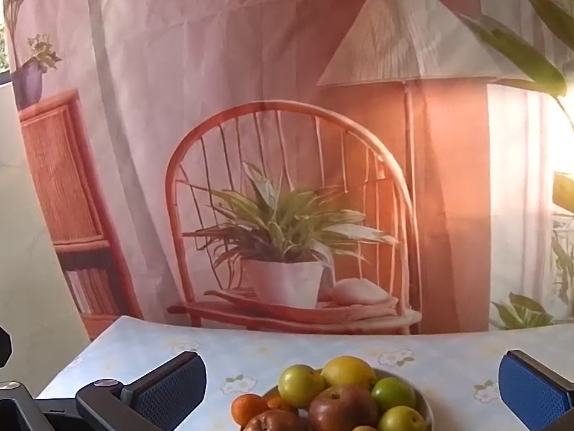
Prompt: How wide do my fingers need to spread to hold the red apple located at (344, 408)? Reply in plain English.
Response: For the red apple located at (344, 408), the width is 6.4 cm.

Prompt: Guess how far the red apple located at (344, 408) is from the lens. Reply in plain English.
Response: From the lens, the red apple located at (344, 408) is about 39.8 cm away.

